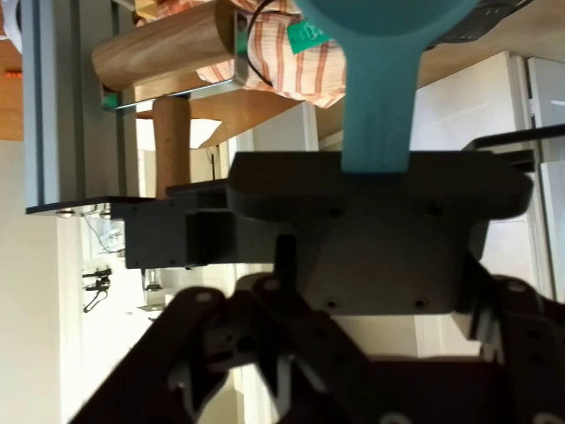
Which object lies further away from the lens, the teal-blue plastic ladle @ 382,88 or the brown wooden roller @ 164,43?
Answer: the brown wooden roller
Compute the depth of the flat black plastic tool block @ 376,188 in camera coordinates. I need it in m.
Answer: 0.128 m
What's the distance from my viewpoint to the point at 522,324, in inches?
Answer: 3.8 in
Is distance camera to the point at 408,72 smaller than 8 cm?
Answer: no
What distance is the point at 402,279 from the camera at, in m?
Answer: 0.138 m
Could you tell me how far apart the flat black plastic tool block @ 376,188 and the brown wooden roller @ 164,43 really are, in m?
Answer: 0.229 m
